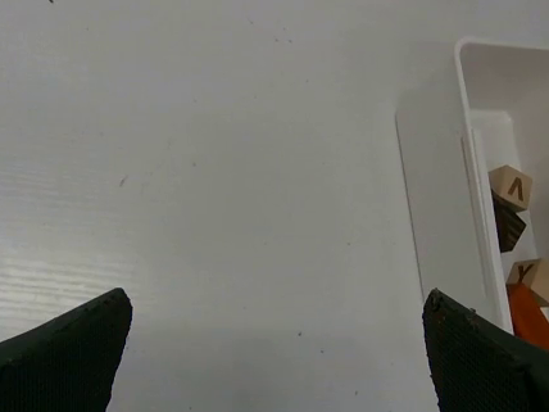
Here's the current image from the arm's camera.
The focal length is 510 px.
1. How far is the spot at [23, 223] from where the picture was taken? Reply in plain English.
That's 318 mm.
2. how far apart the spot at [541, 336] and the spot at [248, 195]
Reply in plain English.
Looks like 259 mm.
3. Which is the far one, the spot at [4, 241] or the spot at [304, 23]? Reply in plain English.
The spot at [304, 23] is further away.
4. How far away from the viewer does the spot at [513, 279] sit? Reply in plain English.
Close to 417 mm.
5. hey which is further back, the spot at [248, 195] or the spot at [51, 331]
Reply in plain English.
That would be the spot at [248, 195].
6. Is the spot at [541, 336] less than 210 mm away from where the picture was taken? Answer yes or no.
No
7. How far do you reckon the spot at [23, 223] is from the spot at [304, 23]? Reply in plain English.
Estimated: 260 mm.
